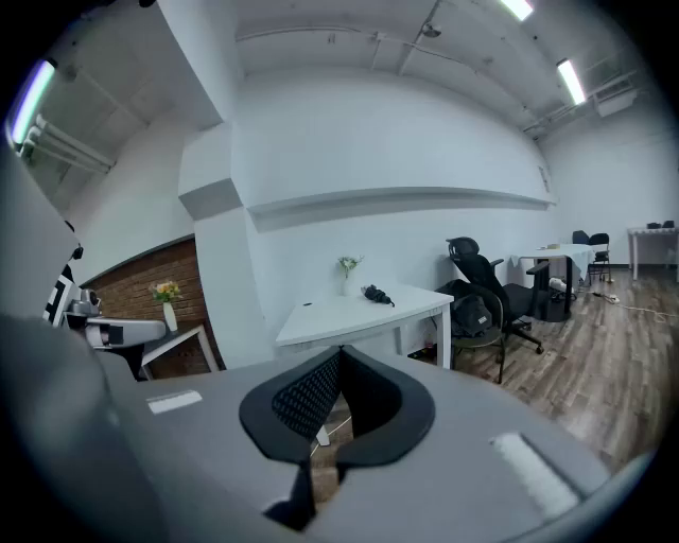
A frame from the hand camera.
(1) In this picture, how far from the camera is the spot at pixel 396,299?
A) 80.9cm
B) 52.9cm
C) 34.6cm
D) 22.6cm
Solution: A) 80.9cm
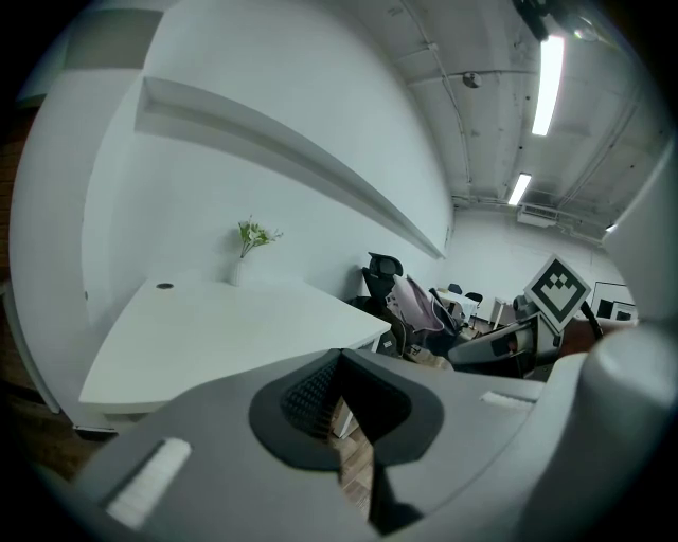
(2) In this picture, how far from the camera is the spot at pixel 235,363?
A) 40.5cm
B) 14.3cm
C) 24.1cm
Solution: C) 24.1cm
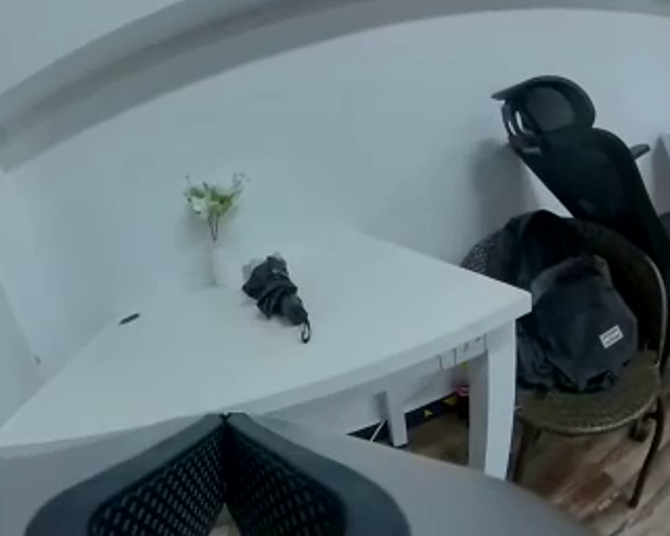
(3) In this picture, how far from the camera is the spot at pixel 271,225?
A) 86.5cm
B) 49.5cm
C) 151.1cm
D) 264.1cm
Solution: A) 86.5cm
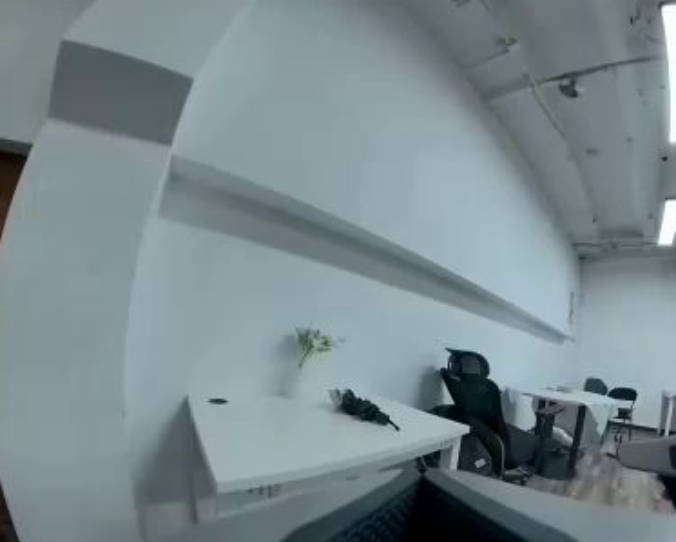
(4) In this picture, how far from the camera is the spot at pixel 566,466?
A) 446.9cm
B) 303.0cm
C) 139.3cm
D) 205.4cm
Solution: C) 139.3cm
